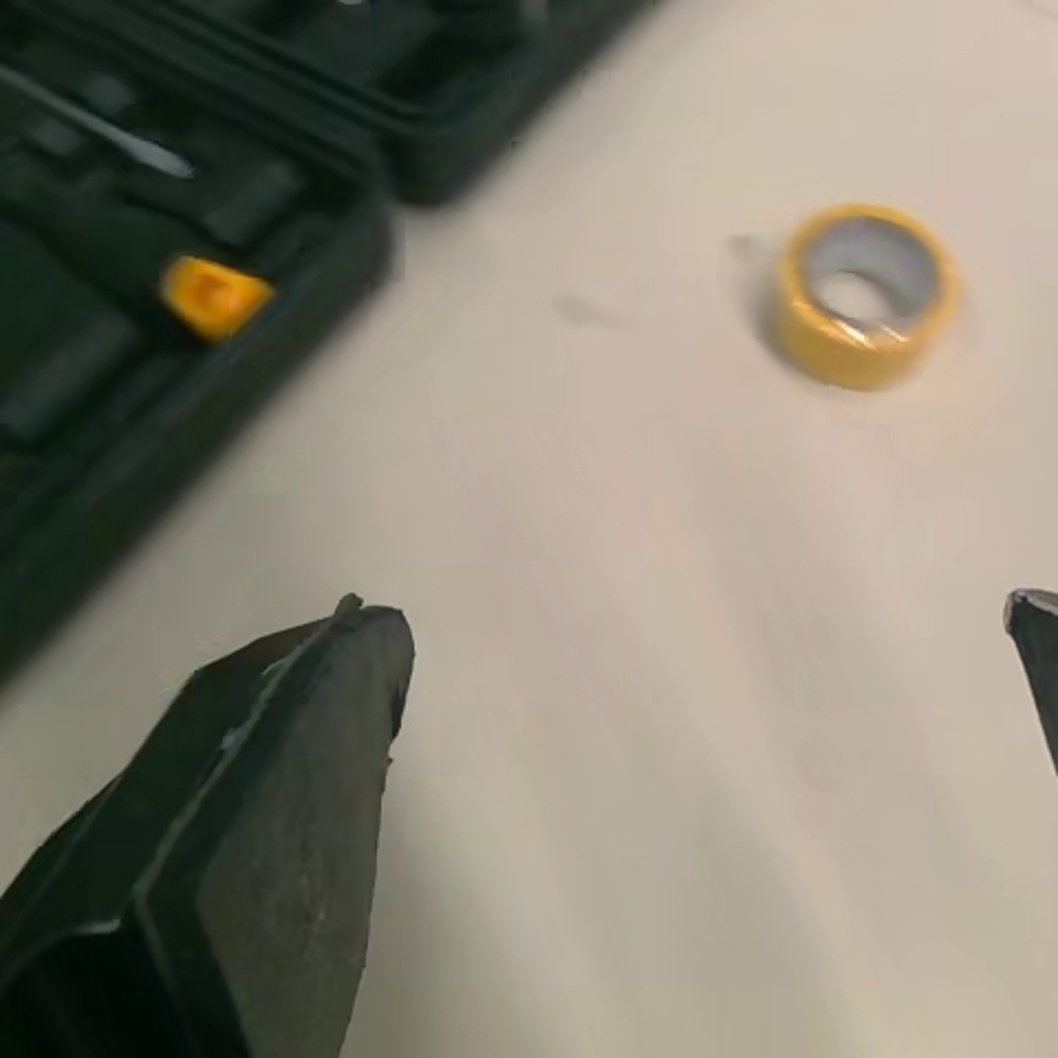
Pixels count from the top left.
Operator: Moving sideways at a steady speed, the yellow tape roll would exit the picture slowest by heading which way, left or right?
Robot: left
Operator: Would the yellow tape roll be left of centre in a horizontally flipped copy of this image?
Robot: yes
